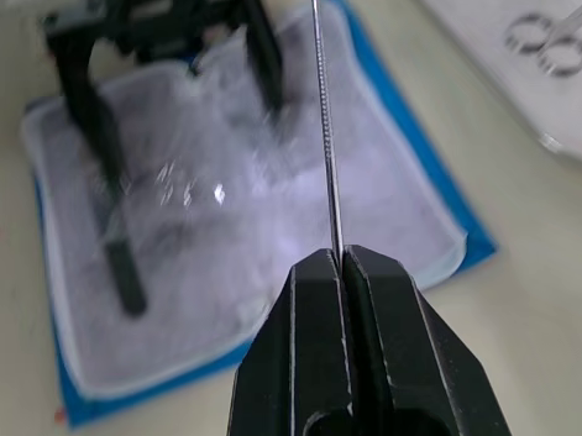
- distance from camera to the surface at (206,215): 217 millimeters
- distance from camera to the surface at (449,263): 194 millimeters
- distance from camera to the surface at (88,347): 192 millimeters
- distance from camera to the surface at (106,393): 183 millimeters
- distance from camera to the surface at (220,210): 217 millimeters
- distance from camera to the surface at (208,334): 191 millimeters
